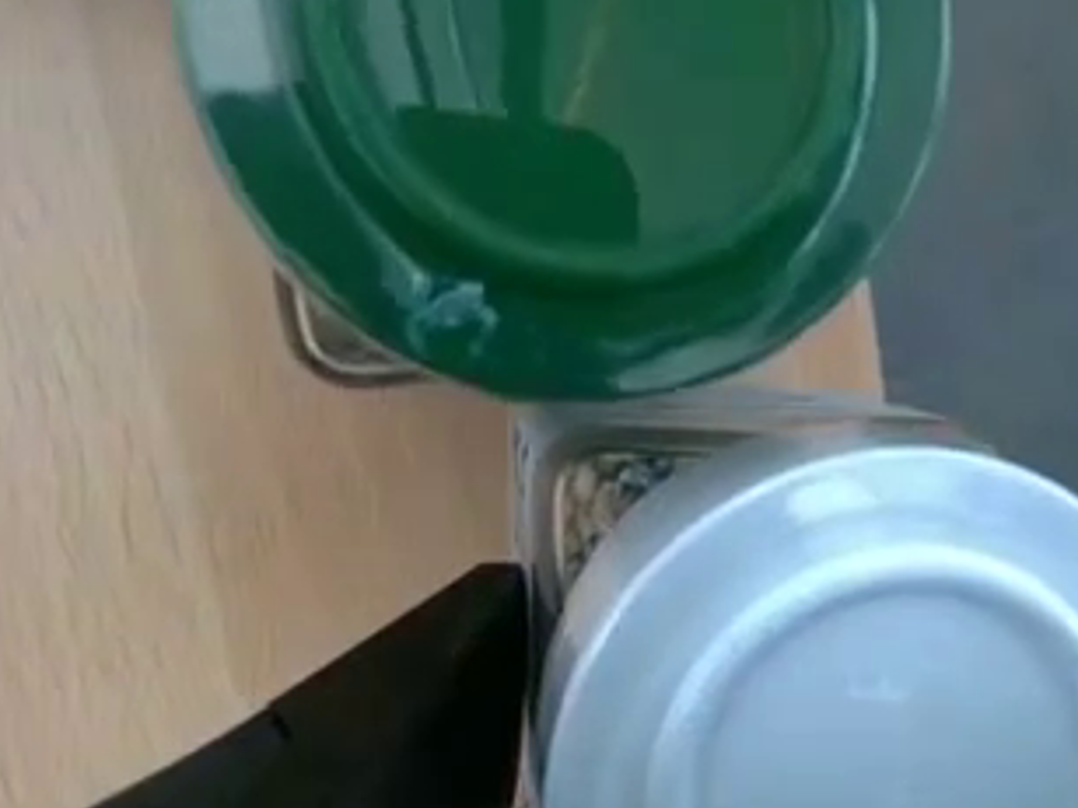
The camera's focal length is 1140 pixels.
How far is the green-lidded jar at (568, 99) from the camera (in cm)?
6.6
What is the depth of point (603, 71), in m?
0.064
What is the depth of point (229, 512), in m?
0.164
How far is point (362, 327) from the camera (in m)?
0.064
